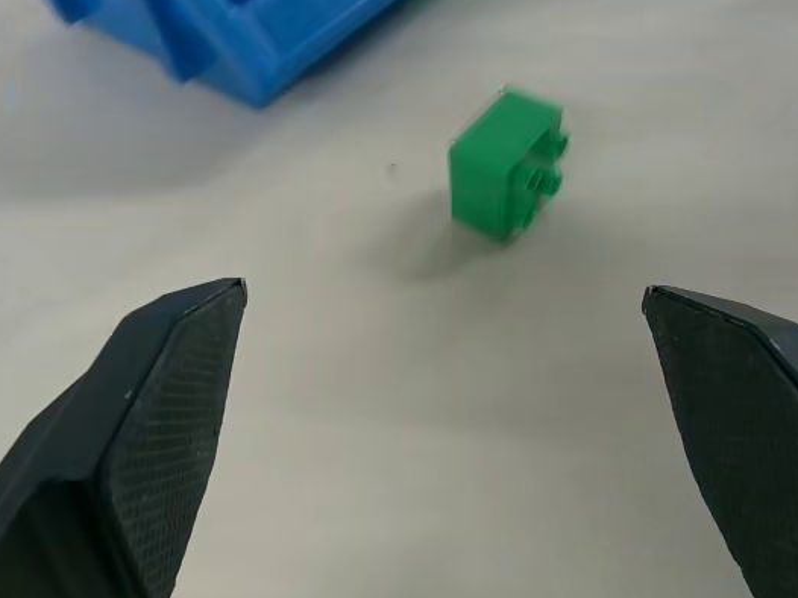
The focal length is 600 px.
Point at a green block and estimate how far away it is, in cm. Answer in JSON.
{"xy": [502, 160], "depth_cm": 16.8}
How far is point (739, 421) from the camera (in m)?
0.07
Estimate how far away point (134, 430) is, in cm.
6.1
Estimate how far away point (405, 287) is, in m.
0.18
